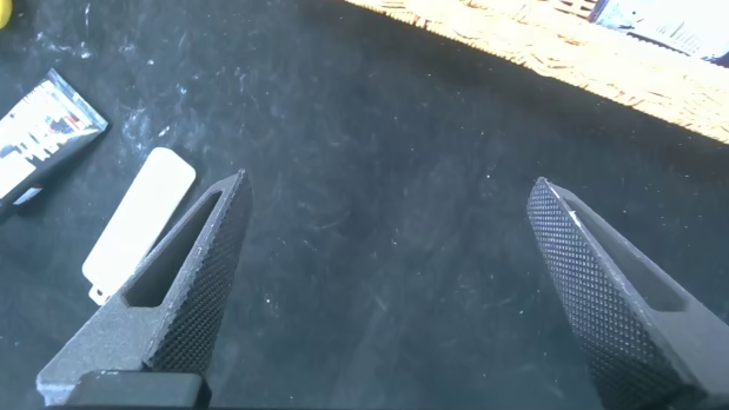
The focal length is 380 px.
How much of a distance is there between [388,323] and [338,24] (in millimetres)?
215

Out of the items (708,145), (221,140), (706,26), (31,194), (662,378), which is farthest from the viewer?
(31,194)

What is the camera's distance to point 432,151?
261 millimetres

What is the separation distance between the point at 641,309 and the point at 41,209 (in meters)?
0.422

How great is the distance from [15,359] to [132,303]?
38.9 cm

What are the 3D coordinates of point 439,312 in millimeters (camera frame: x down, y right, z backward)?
(74, 52, -261)

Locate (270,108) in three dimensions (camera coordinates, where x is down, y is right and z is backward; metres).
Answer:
(-0.071, -0.070, -0.284)

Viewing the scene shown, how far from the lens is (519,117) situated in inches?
9.82

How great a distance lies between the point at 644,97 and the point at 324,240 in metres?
0.216

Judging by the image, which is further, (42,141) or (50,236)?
(50,236)

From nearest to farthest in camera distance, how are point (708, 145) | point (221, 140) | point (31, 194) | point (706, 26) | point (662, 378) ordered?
point (662, 378) → point (706, 26) → point (708, 145) → point (221, 140) → point (31, 194)

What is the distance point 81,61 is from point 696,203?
1.518 feet

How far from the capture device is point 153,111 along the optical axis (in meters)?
0.304

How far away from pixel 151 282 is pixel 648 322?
10.5 centimetres

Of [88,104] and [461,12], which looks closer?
[461,12]

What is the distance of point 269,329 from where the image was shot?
287 millimetres

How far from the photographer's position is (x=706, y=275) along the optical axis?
229 mm

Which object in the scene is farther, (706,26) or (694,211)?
(694,211)

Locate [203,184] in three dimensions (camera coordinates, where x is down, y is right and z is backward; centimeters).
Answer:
(-1.6, -12.5, -29.6)

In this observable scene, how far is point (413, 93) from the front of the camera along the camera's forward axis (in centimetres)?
26.3

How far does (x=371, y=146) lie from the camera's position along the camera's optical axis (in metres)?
0.269

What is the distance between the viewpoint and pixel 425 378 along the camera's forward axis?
263mm

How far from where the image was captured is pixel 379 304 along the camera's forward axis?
10.60 inches
